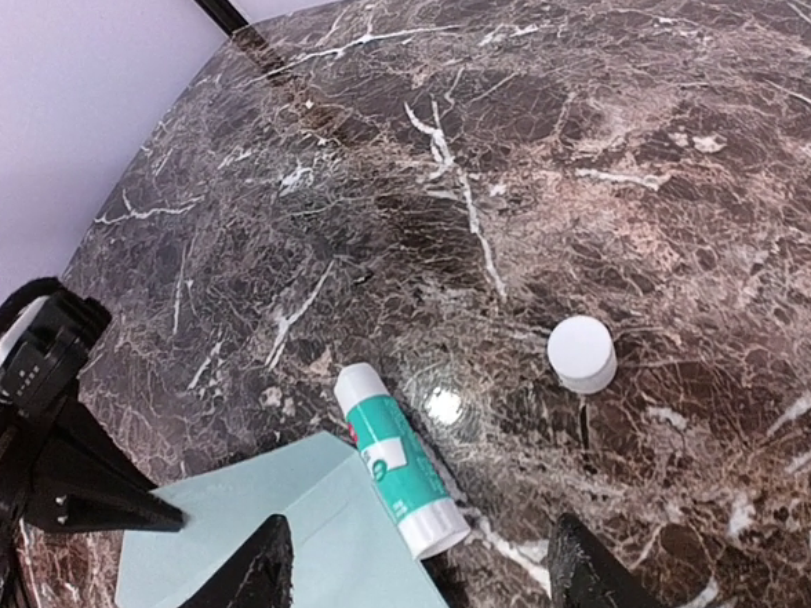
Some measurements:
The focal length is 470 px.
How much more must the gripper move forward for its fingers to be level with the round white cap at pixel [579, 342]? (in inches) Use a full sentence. Along the gripper's pointing direction, the round white cap at pixel [579, 342] lies ahead of the fingertips by 3.0 in.
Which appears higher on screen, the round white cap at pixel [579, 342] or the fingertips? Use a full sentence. The round white cap at pixel [579, 342] is higher in the image.
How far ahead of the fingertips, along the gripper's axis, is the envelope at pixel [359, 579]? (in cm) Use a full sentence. Along the tool axis, the envelope at pixel [359, 579] sits beyond the tool tip by 4.5 cm.
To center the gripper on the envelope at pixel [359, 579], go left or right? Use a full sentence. With the gripper as reference, the envelope at pixel [359, 579] sits to the left.
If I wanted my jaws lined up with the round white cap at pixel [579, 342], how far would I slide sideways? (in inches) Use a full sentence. For the fingers to line up with the round white cap at pixel [579, 342], the hand should shift 2.2 in right.
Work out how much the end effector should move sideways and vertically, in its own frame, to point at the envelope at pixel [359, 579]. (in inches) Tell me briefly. Move the gripper 1.0 in left and 3.8 in down.
